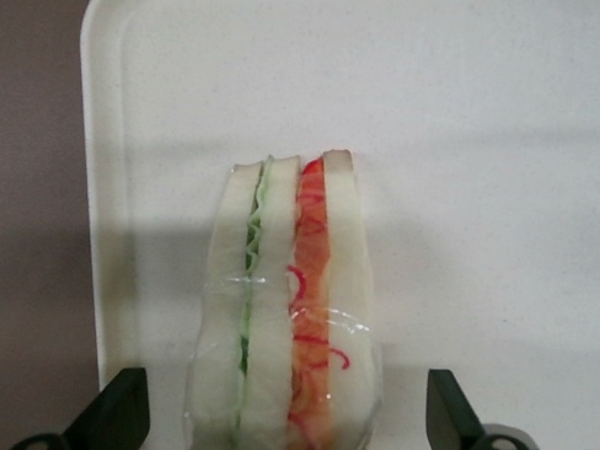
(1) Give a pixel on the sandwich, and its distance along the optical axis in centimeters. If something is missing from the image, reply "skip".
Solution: (287, 289), 14.6 cm
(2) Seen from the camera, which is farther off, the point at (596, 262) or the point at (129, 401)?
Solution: point at (596, 262)
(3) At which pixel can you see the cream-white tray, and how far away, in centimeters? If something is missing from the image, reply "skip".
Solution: (520, 142), 18.4 cm
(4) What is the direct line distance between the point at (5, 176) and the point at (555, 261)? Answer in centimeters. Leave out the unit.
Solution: 22.9
